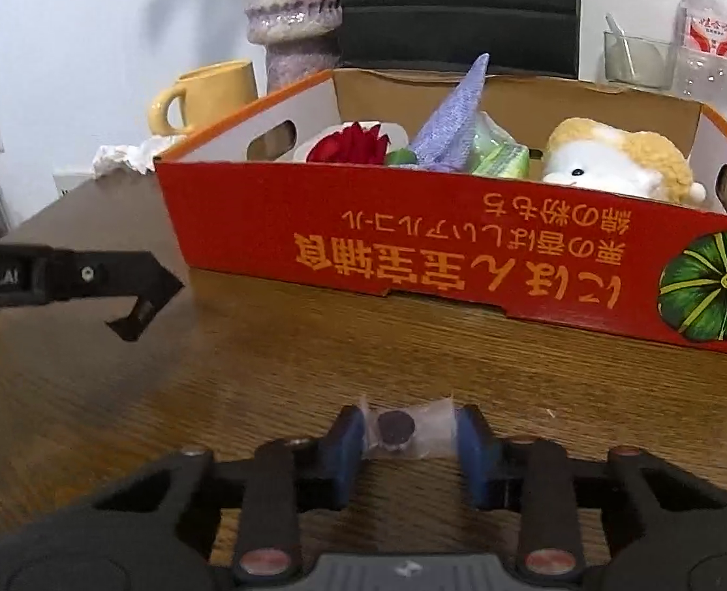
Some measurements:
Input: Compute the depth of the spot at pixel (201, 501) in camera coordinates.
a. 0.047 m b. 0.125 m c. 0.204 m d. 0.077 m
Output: d
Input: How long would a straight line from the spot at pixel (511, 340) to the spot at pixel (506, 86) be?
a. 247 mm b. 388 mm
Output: a
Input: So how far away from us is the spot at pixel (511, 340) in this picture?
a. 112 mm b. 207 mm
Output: b
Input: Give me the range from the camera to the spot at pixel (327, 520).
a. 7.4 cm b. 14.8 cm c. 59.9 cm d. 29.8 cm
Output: b
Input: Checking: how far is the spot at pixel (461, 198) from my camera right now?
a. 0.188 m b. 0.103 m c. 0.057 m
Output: a
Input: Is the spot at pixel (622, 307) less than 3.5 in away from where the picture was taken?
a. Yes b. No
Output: b
